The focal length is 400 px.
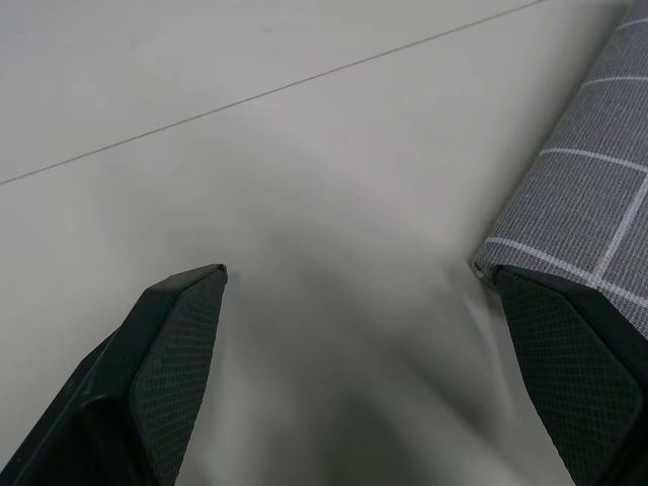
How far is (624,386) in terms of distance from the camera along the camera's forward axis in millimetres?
59

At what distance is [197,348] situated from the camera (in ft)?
0.270

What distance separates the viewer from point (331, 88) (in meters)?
0.157

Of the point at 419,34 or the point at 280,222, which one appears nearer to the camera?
the point at 280,222

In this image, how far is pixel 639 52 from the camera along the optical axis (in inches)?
5.34

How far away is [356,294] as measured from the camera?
4.51 inches

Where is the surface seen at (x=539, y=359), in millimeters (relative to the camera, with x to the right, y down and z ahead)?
(44, 24, 81)

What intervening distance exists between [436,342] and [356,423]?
30 mm

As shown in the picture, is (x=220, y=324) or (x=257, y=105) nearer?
(x=220, y=324)

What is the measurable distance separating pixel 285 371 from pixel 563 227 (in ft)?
0.276

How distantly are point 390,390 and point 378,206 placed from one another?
56 mm

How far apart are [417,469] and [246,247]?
0.075 metres

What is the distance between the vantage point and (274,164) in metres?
0.138

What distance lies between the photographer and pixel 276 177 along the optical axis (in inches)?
5.30

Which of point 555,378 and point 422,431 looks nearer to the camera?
point 555,378

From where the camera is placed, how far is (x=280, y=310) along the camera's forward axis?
0.112 meters

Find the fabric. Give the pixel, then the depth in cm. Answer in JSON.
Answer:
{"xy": [587, 182], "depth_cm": 11.3}

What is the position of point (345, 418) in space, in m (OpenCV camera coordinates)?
(0.006, 0.044, 0.099)
